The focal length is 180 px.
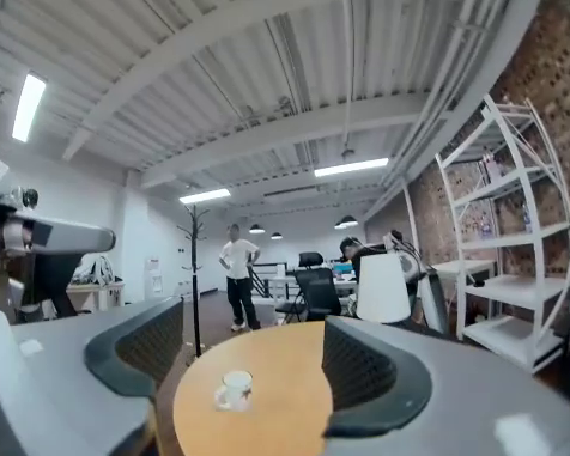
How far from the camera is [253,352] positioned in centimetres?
67.9

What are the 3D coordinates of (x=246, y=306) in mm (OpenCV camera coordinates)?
(-542, 1175, 2520)

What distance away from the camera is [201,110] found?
6.069 feet

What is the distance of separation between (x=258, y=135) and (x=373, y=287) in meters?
2.389

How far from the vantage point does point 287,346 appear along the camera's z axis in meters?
0.736

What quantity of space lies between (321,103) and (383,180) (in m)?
2.710

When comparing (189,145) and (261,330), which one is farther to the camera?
(189,145)

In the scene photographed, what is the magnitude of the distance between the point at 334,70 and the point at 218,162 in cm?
199.0

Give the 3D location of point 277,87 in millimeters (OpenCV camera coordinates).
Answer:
(-32, -1589, 1733)

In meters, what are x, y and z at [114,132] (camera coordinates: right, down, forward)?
(-2.426, -1.392, 1.688)

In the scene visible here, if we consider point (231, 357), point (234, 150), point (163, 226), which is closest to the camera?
point (231, 357)

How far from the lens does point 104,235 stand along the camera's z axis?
11.4 centimetres

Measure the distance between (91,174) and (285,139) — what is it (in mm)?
3411

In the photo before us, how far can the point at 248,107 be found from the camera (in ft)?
6.414

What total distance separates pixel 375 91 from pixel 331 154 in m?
1.584

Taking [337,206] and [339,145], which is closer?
[339,145]

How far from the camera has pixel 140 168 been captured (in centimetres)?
279.5

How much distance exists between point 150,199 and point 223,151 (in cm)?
241.3

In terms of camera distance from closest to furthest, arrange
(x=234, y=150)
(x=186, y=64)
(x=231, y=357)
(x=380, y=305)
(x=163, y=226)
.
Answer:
(x=380, y=305) → (x=231, y=357) → (x=186, y=64) → (x=234, y=150) → (x=163, y=226)

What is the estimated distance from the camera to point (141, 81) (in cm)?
96.4

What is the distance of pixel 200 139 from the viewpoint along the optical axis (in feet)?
7.859

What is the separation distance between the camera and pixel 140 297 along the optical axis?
277.8 cm

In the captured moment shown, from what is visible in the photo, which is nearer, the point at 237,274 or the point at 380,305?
the point at 380,305
